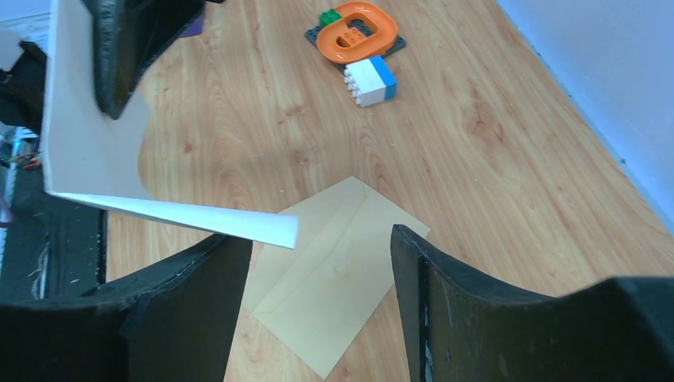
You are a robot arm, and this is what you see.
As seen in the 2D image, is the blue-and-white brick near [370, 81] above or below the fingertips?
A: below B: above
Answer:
B
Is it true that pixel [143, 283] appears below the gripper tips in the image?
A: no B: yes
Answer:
B
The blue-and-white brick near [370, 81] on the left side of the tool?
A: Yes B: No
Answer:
B
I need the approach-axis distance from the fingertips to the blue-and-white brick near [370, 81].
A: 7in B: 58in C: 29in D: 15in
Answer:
D
